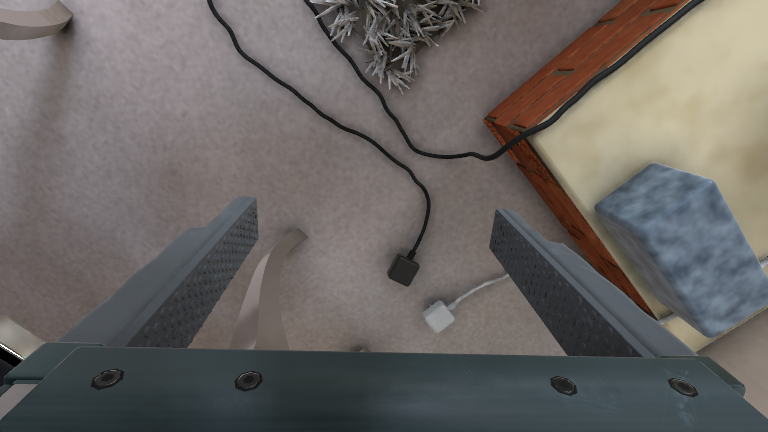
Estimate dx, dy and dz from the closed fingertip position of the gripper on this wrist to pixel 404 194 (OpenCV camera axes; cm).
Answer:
(3.6, -3.8, 38.1)

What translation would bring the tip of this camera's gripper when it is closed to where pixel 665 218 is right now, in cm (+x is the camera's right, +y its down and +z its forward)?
(23.0, -0.2, 9.6)

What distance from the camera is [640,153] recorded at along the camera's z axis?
35.7 cm

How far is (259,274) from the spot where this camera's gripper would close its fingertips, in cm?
30.2

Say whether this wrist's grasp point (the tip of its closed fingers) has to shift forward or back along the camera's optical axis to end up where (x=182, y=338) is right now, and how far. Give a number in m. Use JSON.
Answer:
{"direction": "back", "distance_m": 0.089}

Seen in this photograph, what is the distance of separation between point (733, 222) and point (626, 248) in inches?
3.21

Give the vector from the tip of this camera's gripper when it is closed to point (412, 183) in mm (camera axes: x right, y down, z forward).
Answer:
(48, -54, 376)

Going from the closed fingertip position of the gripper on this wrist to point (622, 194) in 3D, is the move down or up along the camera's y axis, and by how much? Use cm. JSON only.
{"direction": "up", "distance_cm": 2.4}

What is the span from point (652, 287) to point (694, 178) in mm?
134

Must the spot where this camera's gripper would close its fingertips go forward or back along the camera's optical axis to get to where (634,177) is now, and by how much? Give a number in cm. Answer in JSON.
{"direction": "forward", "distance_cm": 14.9}

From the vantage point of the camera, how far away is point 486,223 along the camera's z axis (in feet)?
2.01

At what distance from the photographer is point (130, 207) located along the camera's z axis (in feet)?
1.89

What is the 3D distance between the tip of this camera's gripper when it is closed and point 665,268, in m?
0.27

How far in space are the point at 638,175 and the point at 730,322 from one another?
15.5 centimetres

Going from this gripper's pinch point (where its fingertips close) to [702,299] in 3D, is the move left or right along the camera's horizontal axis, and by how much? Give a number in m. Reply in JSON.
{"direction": "right", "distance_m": 0.285}

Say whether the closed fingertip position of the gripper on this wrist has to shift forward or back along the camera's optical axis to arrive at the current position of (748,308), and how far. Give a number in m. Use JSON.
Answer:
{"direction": "forward", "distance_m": 0.131}

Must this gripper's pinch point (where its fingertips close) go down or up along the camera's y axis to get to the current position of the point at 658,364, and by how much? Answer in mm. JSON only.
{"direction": "down", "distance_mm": 27}

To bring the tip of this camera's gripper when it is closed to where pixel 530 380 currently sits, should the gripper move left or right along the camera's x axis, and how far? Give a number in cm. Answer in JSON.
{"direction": "right", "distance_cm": 3.2}

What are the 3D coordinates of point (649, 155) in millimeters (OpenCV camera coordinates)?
(252, -57, 358)

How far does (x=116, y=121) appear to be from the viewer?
20.89 inches
